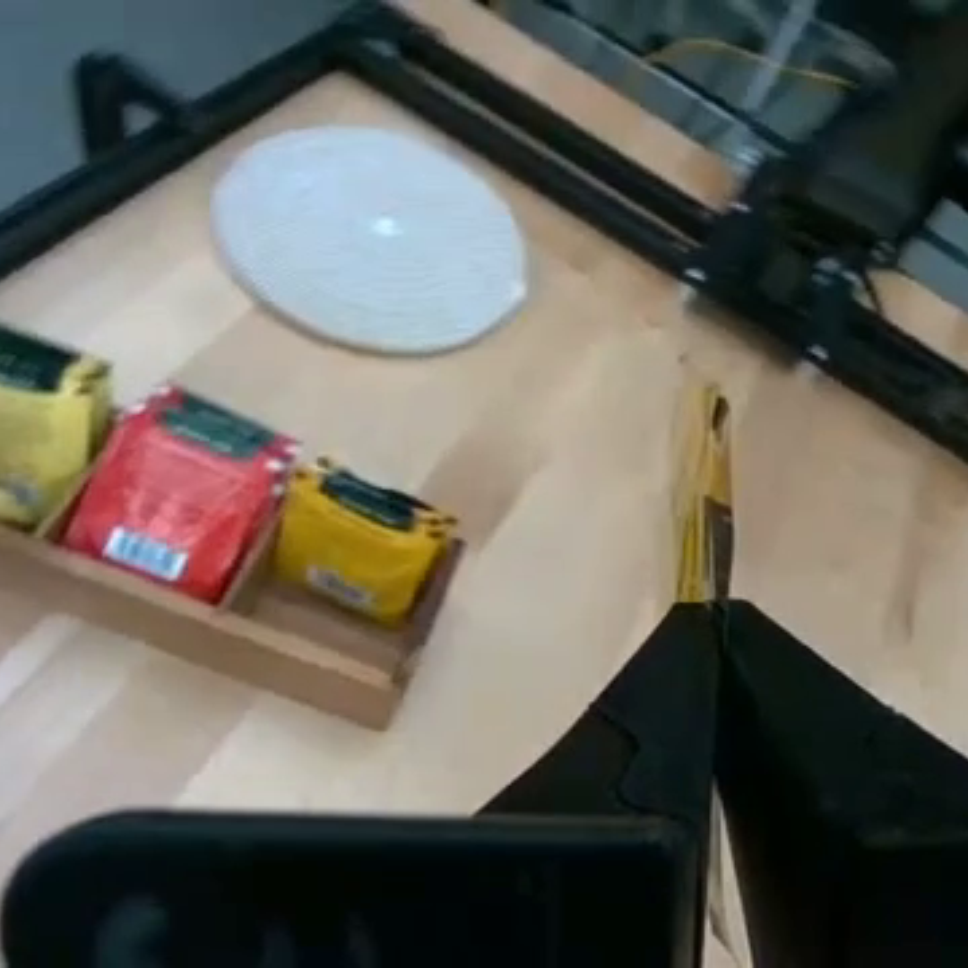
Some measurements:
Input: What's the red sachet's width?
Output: Roughly 0.069 m.
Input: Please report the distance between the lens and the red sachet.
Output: Roughly 0.366 m.
